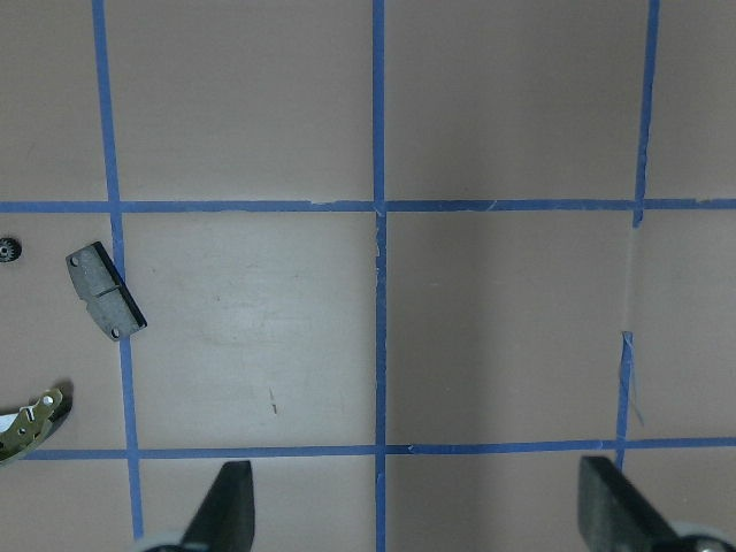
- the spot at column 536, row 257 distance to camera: 50.4 centimetres
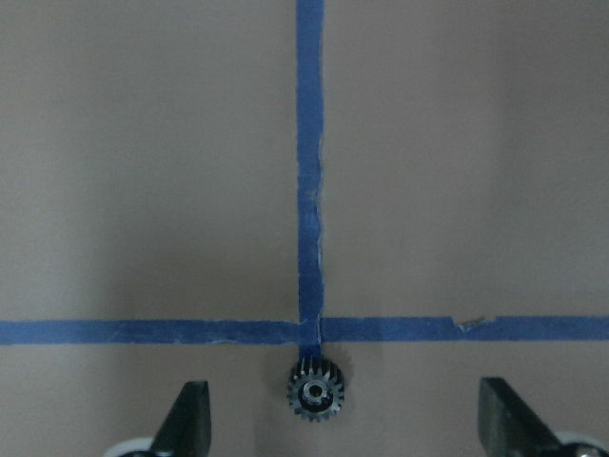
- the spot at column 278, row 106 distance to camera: 16.3 centimetres
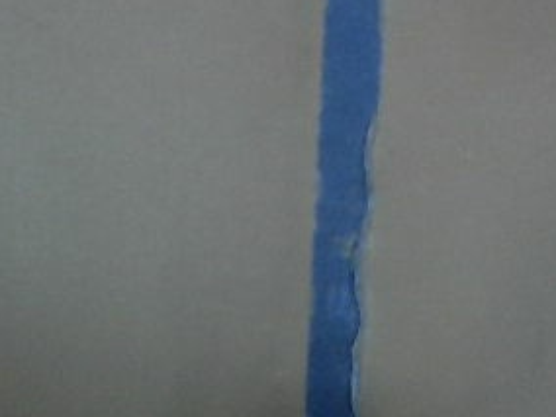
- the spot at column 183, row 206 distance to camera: 15.6 centimetres
